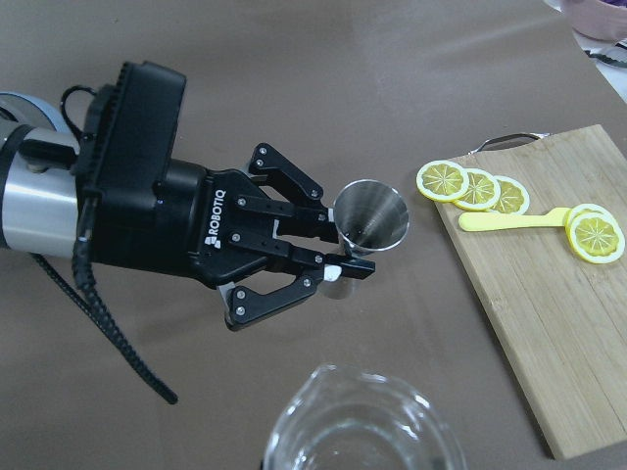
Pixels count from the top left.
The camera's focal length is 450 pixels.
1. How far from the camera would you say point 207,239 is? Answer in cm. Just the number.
28.4
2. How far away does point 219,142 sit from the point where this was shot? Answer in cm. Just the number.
58.3
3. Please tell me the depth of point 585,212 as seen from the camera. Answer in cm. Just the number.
49.0
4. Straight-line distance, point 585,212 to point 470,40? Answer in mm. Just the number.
328
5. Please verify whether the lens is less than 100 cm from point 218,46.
yes
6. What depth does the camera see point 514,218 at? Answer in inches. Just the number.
19.4
